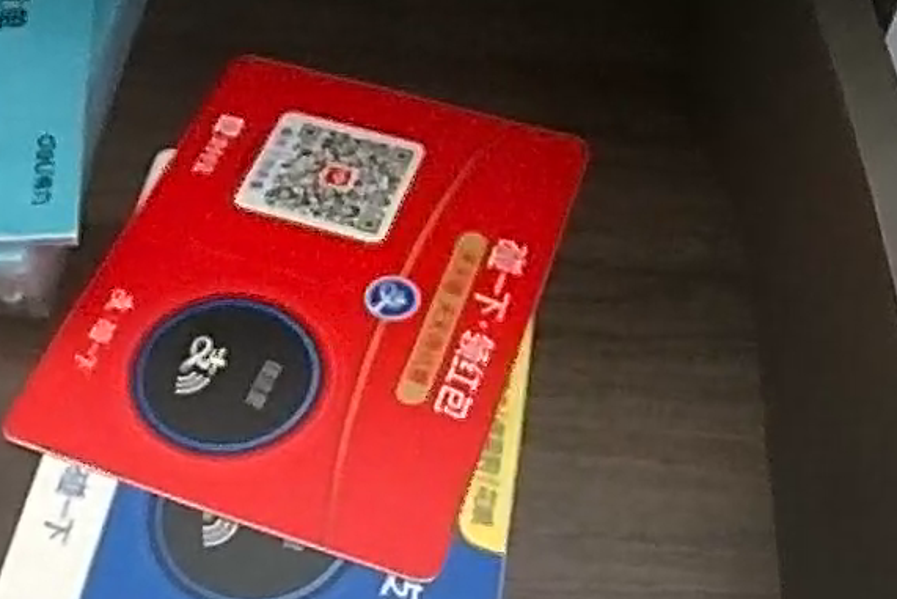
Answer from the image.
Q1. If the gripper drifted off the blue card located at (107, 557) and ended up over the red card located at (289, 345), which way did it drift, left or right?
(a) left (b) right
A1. (b)

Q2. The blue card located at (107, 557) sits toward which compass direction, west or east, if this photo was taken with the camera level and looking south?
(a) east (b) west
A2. (a)

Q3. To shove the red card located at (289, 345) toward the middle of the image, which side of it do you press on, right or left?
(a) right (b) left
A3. (b)

